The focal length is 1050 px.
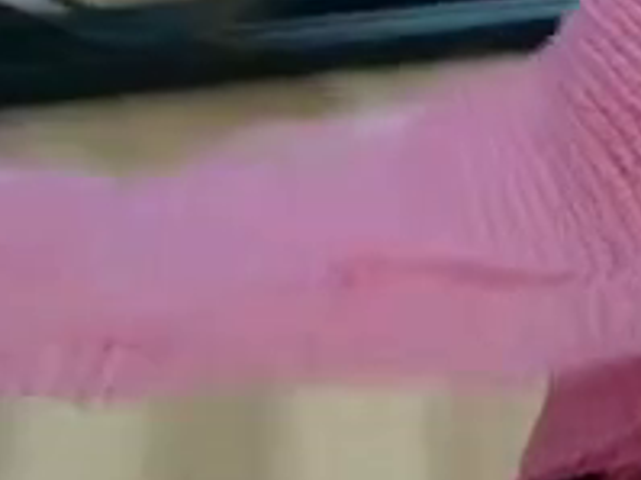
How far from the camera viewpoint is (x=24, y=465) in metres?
0.362

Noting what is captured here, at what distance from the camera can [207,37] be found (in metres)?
0.538

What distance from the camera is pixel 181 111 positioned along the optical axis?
0.527 m

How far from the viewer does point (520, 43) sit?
0.525m

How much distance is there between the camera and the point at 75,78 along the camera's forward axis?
547 mm

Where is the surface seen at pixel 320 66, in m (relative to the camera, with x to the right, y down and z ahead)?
(0.003, -0.086, 0.536)

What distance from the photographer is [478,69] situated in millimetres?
520

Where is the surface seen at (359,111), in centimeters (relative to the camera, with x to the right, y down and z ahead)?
(2.0, -6.1, 50.4)

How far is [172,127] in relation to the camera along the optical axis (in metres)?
0.517

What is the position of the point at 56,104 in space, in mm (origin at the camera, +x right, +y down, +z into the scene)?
(-126, -65, 549)

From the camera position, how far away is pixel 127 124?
52.3cm

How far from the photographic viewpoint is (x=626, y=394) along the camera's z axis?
9.1 cm
